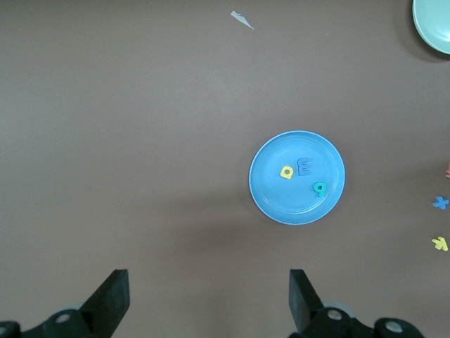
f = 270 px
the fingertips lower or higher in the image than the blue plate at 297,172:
lower
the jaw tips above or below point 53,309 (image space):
above
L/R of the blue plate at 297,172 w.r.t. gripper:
right
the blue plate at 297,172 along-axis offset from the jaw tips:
41.5 centimetres
